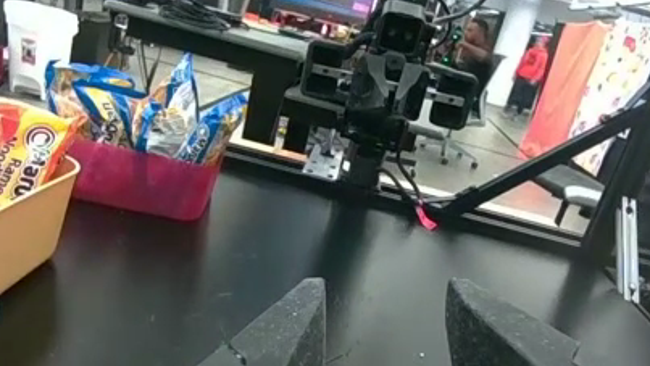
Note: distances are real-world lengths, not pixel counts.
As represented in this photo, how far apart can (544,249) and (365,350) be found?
433 mm

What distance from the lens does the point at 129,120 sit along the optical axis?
1.744 ft

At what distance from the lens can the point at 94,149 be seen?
521mm

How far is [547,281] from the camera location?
0.623 metres

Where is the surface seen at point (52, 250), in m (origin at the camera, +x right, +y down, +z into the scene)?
(-0.217, 0.054, 0.418)

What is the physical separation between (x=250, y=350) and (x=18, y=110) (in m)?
0.405

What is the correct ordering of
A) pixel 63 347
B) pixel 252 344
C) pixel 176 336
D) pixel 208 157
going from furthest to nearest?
pixel 208 157 → pixel 176 336 → pixel 63 347 → pixel 252 344

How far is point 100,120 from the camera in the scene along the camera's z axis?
52.5 centimetres

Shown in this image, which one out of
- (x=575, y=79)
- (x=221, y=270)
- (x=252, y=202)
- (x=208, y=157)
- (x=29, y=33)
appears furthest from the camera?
(x=575, y=79)

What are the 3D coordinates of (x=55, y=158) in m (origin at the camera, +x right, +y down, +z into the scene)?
(-0.206, -0.018, 0.406)

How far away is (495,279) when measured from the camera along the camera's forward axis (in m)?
0.593

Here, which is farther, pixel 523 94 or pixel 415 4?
pixel 523 94

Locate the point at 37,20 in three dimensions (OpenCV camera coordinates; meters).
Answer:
(-1.925, -1.089, 3.595)

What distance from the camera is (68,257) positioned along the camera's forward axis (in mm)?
435

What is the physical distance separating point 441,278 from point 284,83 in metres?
0.681

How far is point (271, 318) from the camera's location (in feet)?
0.274

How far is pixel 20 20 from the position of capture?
3581 mm

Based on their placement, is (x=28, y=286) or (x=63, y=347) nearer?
(x=63, y=347)

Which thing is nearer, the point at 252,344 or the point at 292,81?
the point at 252,344

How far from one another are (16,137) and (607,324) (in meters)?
0.591

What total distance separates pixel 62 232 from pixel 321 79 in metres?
0.298

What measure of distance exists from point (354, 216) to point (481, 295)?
23.03 inches

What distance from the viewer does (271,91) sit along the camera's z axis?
3.738ft
